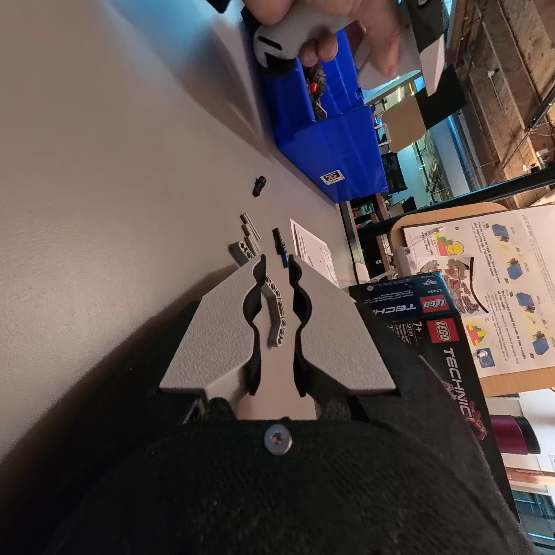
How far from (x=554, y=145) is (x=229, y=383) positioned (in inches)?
251.09

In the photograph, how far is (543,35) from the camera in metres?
3.57

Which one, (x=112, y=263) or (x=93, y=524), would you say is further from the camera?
(x=112, y=263)

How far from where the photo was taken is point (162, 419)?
2.23 inches

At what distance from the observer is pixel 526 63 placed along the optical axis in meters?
4.07

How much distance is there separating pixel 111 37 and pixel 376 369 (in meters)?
0.19

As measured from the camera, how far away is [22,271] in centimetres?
6.9

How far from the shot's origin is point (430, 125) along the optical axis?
1.57 meters

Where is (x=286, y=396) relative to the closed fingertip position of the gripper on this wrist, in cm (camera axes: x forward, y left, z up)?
(1.6, -0.6, -10.1)

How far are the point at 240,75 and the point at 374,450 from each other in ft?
1.02

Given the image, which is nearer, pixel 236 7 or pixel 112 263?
pixel 112 263

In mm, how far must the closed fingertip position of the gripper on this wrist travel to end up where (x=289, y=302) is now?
67

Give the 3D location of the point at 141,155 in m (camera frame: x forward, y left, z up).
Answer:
(0.113, 0.066, 0.060)

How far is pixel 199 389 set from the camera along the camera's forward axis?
63 millimetres

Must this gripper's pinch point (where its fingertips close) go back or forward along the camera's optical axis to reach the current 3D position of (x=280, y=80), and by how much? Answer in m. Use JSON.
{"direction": "forward", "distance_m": 0.104}

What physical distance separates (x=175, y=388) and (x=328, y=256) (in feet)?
1.01

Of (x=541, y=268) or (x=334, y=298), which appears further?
(x=541, y=268)

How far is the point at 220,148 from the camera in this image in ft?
0.57

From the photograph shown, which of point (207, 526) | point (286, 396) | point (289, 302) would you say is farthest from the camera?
point (289, 302)

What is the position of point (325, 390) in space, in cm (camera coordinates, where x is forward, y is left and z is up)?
(6.8, -1.4, -3.3)

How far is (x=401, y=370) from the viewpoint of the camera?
68 mm

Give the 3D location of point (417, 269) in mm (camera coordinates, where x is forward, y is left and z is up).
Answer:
(421, -254, 14)

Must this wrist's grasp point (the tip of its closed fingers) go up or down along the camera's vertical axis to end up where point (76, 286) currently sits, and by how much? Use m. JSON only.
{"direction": "down", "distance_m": 0.017}

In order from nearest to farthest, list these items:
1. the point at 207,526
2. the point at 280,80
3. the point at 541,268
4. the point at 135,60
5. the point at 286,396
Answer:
1. the point at 207,526
2. the point at 135,60
3. the point at 286,396
4. the point at 280,80
5. the point at 541,268

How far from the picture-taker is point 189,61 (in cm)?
16.5

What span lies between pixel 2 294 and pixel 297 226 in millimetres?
239
